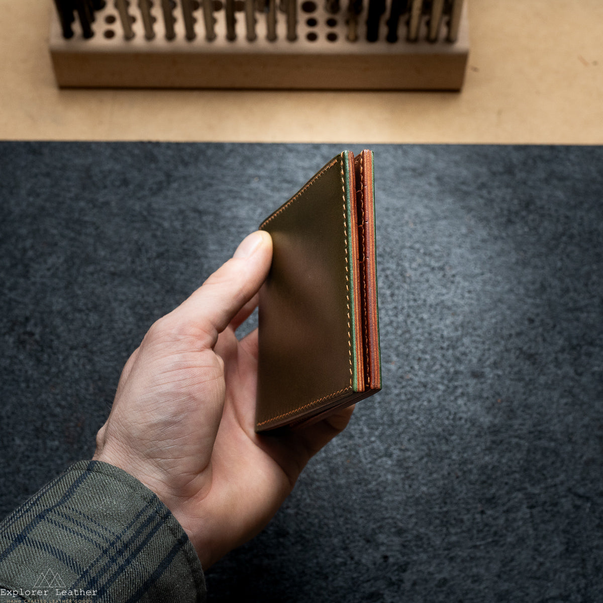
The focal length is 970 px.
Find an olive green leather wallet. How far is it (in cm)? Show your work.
Pixel: (320, 298)
Edge pixels: (299, 423), (344, 151)
Apparent size = √((344 - 299)² + (423 - 151)²) = 276 px
Actual size ≈ 12.0 cm
Depth = focal length · actual size / apparent size = 970 · 12.0 / 276 = 42.2 cm
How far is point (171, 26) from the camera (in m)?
0.61
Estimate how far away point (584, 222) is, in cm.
61.7
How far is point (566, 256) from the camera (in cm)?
60.8
